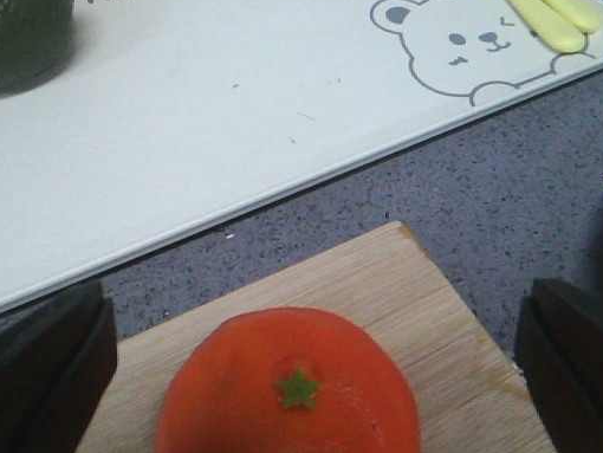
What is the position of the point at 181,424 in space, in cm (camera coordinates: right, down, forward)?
(-2.8, 4.7, 14.3)

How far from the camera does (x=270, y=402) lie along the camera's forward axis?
0.139m

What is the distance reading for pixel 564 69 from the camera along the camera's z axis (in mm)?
307

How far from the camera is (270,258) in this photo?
0.240m

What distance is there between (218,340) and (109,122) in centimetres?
16.3

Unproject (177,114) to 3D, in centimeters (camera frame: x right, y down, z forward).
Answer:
(-6.1, -5.5, 28.3)

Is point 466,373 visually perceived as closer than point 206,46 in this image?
Yes

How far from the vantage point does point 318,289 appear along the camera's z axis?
8.46 inches

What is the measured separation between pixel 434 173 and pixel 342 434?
0.523 ft

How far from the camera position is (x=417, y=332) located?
0.207 metres

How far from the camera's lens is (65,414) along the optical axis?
0.281ft

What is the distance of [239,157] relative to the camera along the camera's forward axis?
26.7 cm

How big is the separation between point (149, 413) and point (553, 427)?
0.445 feet

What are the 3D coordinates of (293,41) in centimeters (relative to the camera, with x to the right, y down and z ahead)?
(-0.4, -10.2, 31.6)

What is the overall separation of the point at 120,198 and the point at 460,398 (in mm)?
158

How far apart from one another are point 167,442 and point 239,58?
0.216 metres

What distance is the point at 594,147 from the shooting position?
0.917ft

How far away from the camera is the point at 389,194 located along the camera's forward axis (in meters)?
0.261

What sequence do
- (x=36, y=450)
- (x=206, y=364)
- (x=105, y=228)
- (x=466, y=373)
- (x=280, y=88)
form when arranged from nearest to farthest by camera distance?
(x=36, y=450) < (x=206, y=364) < (x=466, y=373) < (x=105, y=228) < (x=280, y=88)

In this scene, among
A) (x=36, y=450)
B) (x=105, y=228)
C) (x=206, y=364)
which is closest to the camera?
(x=36, y=450)

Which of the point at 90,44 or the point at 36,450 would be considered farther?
the point at 90,44

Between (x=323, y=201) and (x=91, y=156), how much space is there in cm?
10.8
